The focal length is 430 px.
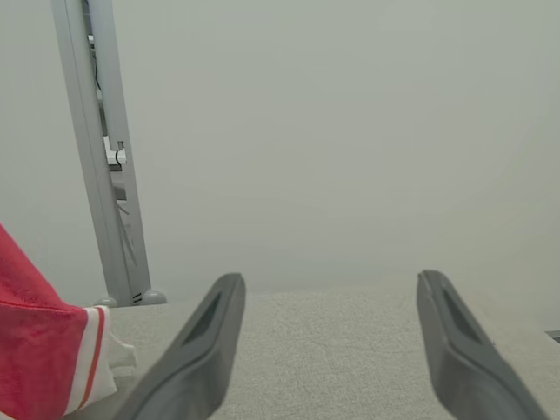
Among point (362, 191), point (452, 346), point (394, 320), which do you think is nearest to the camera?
point (452, 346)

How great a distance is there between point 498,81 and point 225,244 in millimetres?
543

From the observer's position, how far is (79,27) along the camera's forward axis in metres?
0.627

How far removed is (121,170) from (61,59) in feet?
0.572

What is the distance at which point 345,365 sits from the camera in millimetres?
347

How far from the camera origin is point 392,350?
365 millimetres

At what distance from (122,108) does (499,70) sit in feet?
2.001

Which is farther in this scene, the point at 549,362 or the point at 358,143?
the point at 358,143

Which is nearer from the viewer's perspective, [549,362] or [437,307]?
[437,307]

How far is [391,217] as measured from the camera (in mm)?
761

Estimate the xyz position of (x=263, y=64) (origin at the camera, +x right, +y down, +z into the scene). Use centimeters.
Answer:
(-2.3, -22.2, 66.5)

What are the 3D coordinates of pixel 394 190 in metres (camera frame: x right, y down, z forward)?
(0.203, -0.035, 0.745)

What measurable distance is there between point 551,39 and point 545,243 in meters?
0.385

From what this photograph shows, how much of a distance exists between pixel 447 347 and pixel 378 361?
0.293 metres

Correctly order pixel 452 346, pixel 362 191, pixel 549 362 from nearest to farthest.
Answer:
pixel 452 346, pixel 549 362, pixel 362 191

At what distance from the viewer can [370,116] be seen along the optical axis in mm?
701

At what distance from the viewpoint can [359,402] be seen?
30.5 cm

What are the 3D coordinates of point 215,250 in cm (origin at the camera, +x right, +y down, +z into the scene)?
(-10.8, 7.0, 75.3)

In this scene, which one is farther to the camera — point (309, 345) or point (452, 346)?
point (309, 345)

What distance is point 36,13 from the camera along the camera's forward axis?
612 millimetres

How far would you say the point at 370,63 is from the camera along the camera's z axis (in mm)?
675

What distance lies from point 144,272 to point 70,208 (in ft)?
0.506

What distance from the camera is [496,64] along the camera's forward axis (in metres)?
0.689
